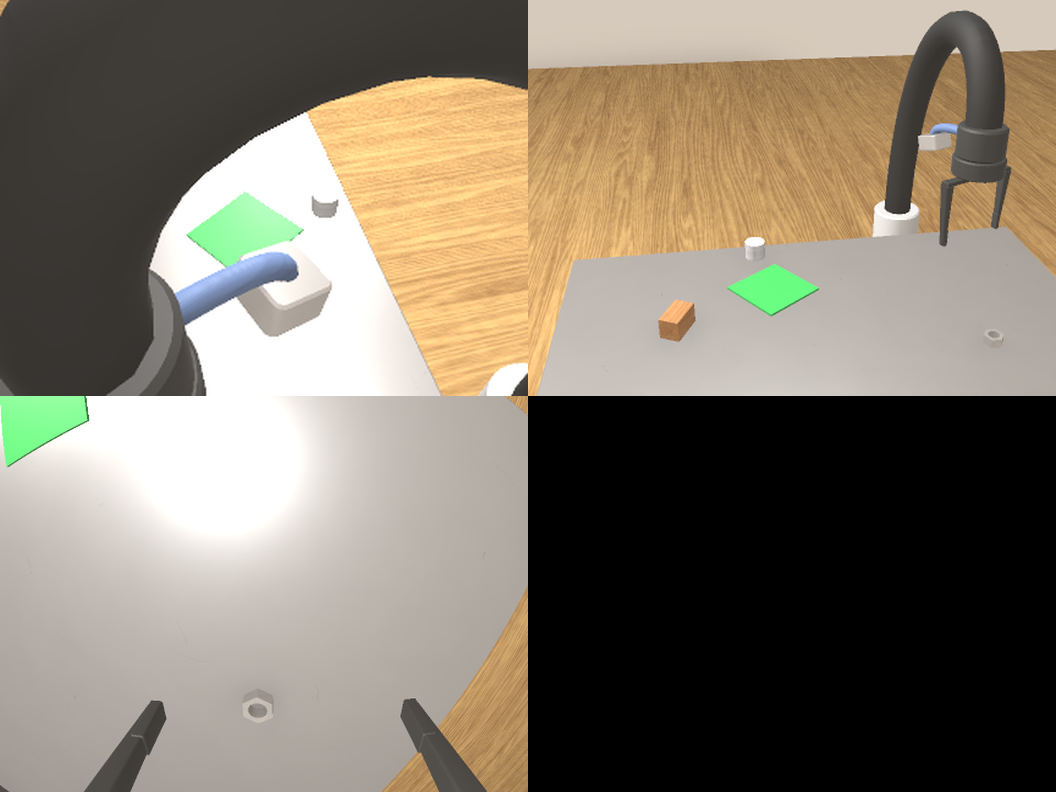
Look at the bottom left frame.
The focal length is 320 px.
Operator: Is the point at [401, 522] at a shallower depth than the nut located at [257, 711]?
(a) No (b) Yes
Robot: b
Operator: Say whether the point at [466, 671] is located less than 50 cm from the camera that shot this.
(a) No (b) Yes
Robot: b
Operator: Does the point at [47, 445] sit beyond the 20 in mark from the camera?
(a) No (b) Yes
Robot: a
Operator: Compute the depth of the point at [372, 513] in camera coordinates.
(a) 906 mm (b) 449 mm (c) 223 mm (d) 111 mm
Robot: c
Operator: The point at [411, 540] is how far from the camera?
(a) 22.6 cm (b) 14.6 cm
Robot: a
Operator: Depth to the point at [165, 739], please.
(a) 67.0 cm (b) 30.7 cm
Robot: b
